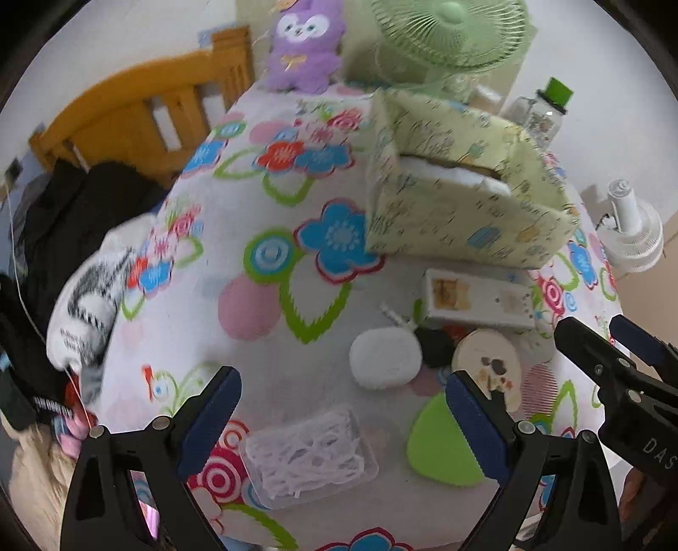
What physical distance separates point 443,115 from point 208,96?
1.791 feet

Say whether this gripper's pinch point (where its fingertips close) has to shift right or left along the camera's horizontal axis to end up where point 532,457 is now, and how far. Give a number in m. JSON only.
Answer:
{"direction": "right", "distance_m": 0.055}

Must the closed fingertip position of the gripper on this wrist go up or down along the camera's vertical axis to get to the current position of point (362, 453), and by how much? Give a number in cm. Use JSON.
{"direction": "down", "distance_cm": 8.2}

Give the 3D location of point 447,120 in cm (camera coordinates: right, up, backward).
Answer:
(11.8, 19.6, -22.5)

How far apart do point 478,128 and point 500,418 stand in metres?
0.303

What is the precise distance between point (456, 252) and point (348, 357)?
134 mm

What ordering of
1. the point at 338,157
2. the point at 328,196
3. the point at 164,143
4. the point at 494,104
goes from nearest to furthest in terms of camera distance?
the point at 328,196 → the point at 338,157 → the point at 494,104 → the point at 164,143

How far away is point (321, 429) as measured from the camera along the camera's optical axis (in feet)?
0.570

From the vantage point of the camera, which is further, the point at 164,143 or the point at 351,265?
the point at 164,143

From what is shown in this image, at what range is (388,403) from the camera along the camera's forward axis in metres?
0.185

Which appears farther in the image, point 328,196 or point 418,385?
point 328,196

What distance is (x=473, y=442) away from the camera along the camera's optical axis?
0.251ft

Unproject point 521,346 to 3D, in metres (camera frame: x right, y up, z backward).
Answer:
(0.179, -0.051, -0.210)

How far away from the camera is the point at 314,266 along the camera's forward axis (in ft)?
0.736

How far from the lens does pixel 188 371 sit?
18.0 cm

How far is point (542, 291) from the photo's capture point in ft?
0.781

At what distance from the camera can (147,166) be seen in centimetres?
56.0

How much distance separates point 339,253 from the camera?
0.231m

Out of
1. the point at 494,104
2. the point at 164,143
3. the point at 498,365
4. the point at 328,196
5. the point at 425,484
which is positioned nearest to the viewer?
the point at 425,484

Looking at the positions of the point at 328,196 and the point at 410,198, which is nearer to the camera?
the point at 410,198

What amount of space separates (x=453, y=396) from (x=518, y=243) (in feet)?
0.567

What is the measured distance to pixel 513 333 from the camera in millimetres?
215

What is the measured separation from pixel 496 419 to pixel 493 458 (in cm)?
1.4

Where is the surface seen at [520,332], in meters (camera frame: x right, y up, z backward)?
(0.181, -0.037, -0.216)

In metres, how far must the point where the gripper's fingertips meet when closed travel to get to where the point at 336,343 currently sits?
0.070

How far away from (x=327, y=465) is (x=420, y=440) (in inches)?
2.85

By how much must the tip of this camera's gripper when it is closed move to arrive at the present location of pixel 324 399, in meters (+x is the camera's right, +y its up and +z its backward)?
(-0.012, -0.042, -0.053)
